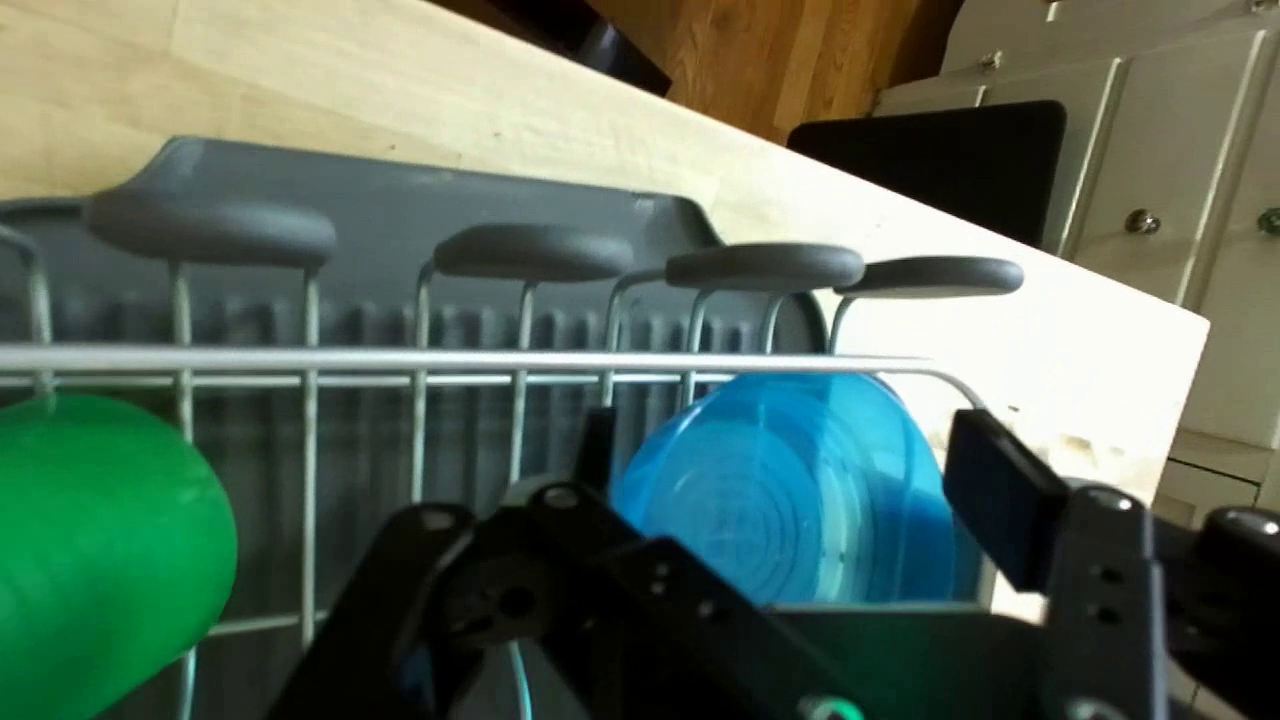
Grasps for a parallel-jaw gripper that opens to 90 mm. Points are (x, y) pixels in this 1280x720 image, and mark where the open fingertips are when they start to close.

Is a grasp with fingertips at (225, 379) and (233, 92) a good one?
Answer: Yes

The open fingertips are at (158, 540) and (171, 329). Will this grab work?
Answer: No

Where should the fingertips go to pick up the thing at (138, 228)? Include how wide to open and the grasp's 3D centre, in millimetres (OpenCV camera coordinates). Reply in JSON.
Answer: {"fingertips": [[224, 152], [226, 322]], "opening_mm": 33, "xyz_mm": [-81, -24, 142]}

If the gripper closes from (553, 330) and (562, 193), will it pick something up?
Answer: Yes

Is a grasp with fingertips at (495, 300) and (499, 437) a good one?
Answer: No

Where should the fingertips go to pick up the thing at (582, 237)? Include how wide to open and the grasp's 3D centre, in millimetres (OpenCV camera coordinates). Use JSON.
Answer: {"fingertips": [[520, 188], [520, 328]], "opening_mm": 32, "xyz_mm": [-29, -24, 172]}

